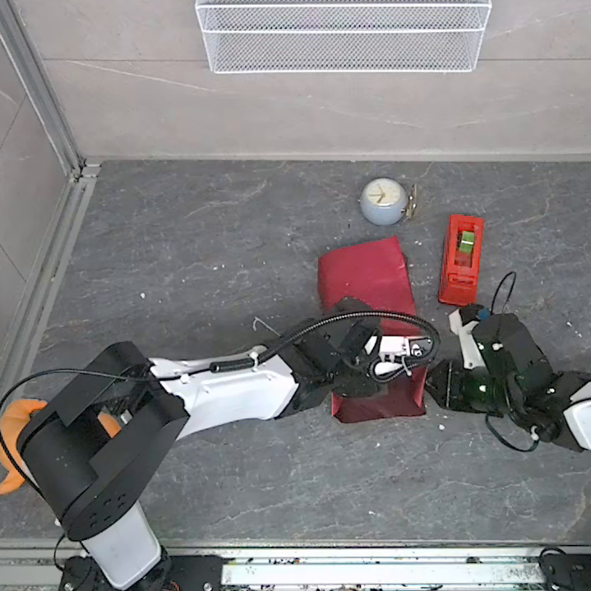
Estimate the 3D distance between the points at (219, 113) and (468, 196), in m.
0.516
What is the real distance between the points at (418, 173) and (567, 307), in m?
0.381
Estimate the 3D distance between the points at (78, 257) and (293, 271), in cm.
39.2
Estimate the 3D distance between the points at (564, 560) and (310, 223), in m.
0.653
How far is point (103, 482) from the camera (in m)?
0.447
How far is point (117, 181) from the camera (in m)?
1.194
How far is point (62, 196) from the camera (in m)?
1.241
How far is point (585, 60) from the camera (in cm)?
108.2
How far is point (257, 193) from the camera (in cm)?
118.1
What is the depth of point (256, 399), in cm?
60.2
